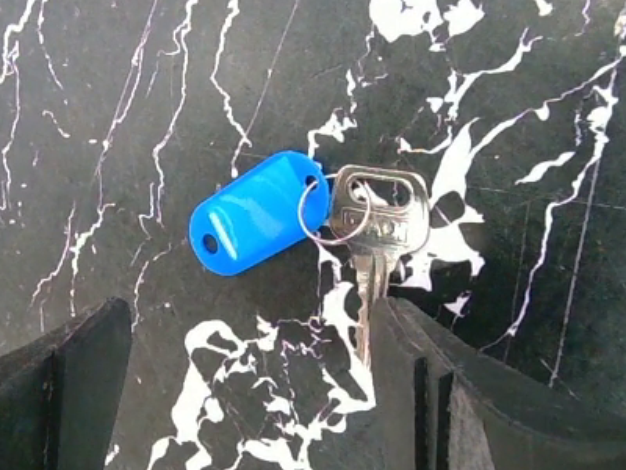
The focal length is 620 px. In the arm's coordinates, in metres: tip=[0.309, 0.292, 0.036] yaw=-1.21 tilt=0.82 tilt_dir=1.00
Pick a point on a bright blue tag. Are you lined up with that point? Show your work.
Bright blue tag: pixel (248, 223)
Going straight down, the gripper lands at: (292, 284)
Error right in the picture ≈ -0.009 m
Error up in the picture ≈ 0.017 m
Picture right, in the arm's axes = (cos(yaw), sin(yaw)) = (cos(-1.21), sin(-1.21)) = (0.353, -0.936)
Picture up, in the arm's axes = (-sin(yaw), cos(yaw)) = (0.936, 0.353)
Move = error right × picture right + error up × picture up = -0.009 × (0.353, -0.936) + 0.017 × (0.936, 0.353) = (0.013, 0.014) m
Target = tip + move = (0.309, 0.292) + (0.013, 0.014) = (0.322, 0.306) m
Distance to move = √(0.013² + 0.014²) = 0.019 m
Lined up (within 0.02 m)? 0.019 < 0.02, so yes
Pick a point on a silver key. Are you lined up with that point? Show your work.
Silver key: pixel (395, 231)
Going straight down, the gripper lands at: (292, 284)
Error right in the picture ≈ 0.030 m
Error up in the picture ≈ 0.019 m
Picture right, in the arm's axes = (cos(yaw), sin(yaw)) = (cos(-1.21), sin(-1.21)) = (0.353, -0.936)
Picture up, in the arm's axes = (-sin(yaw), cos(yaw)) = (0.936, 0.353)
Move = error right × picture right + error up × picture up = 0.030 × (0.353, -0.936) + 0.019 × (0.936, 0.353) = (0.028, -0.021) m
Target = tip + move = (0.309, 0.292) + (0.028, -0.021) = (0.337, 0.271) m
Distance to move = √(0.028² + (-0.021)²) = 0.035 m
Lined up (within 0.02 m)? 0.035 ≥ 0.02, so no
